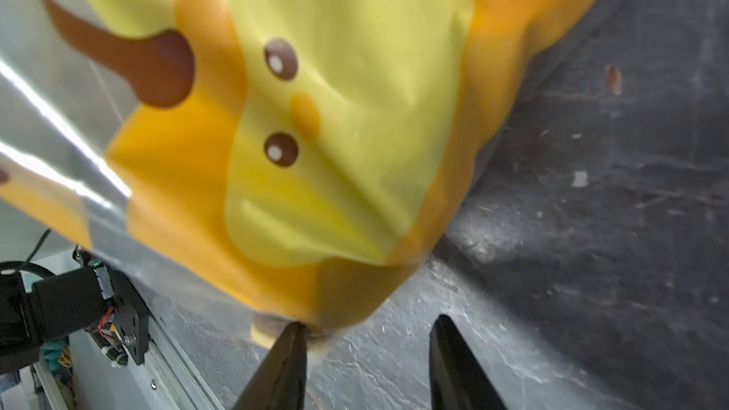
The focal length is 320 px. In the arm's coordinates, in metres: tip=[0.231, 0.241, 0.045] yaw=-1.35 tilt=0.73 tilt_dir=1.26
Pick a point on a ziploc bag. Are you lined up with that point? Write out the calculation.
Ziploc bag: at (223, 73)
Where the gripper would land if it went straight down: (425, 294)
Error right in the picture ≈ -0.005 m
Error up in the picture ≈ 0.069 m
Picture right, in the arm's axes = (cos(yaw), sin(yaw)) = (cos(-1.35), sin(-1.35)) = (0.219, -0.976)
Picture up, in the arm's axes = (-sin(yaw), cos(yaw)) = (0.976, 0.219)
Move = error right × picture right + error up × picture up = -0.005 × (0.219, -0.976) + 0.069 × (0.976, 0.219) = (0.066, 0.020) m
Goal = tip + move = (0.231, 0.241) + (0.066, 0.020) = (0.297, 0.261) m
Distance to move = √(0.066² + 0.020²) = 0.069 m
Lined up (within 0.02 m)? 0.069 ≥ 0.02, so no
